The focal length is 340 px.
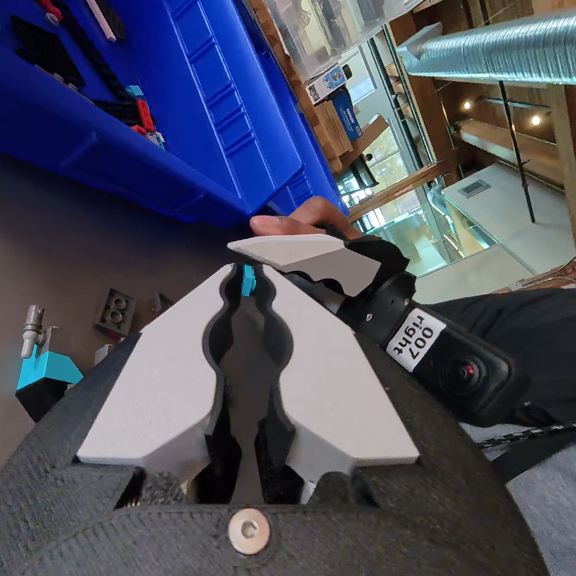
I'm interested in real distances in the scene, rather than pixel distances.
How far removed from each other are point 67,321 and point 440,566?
149mm

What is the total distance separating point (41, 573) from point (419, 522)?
2.23 inches

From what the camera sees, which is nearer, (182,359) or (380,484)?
(380,484)

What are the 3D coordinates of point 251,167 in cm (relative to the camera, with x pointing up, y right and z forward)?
(9.1, -3.1, 26.3)

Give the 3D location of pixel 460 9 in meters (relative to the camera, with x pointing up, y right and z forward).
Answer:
(3.838, 2.305, 5.217)

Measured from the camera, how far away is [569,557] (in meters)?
0.239

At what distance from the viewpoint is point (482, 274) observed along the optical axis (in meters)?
4.752

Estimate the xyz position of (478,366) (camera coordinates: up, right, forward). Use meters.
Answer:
(-0.046, 0.107, 0.208)

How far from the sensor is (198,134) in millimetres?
276

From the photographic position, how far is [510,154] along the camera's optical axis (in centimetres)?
513.3

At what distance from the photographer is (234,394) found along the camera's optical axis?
0.232 metres

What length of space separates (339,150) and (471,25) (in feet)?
16.604

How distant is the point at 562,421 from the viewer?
29.1 cm

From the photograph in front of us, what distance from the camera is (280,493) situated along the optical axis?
21.1 centimetres

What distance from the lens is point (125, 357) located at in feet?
0.266

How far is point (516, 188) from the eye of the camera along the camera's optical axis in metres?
5.455

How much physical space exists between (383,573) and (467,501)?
2.2 cm

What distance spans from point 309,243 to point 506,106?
532.5 centimetres

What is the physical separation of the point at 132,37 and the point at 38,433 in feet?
1.184
